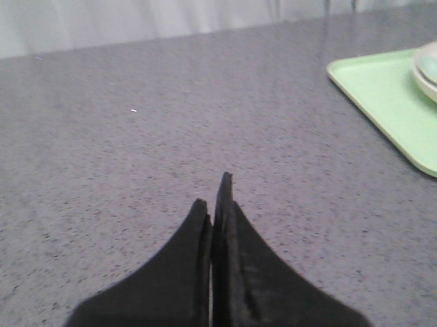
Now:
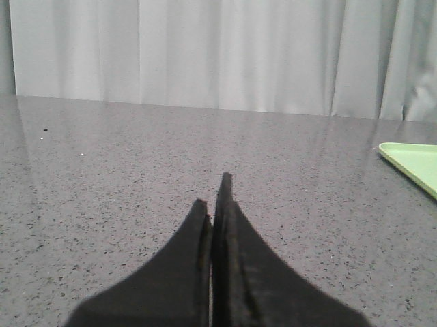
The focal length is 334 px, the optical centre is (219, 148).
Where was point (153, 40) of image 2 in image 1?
out of view
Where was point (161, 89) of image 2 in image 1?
[88, 29]
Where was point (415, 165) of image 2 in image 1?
[365, 85]
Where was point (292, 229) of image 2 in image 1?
[252, 207]
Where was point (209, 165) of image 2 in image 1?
[161, 135]
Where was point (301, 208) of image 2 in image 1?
[259, 176]
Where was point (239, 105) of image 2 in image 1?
[180, 31]
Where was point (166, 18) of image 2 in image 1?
out of view
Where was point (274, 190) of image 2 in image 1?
[230, 157]
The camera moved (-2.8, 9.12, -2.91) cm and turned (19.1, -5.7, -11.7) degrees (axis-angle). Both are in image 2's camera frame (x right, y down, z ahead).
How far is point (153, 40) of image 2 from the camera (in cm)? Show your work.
Match in image 1: out of view, so can't triangulate
Estimated depth ~ 72.5 cm
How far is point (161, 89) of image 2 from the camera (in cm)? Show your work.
Match in image 1: (88, 29)
Lens distortion: small
Corrected for the turn = (88, 29) rotated by (-19.1, 5.7, 11.7) degrees = (146, 128)
Disparity in y = 128 - 89 = 39 px
Pixels from centre = 128 - 148 = -20 px
Depth = (focal length * move down - pixels from centre * move ahead) / disparity = (334 * 9.12 - (-20) * (-2.91)) / 39 = (3046.08 - 58.2) / 39 = 2987.88 / 39 = 76.6 cm
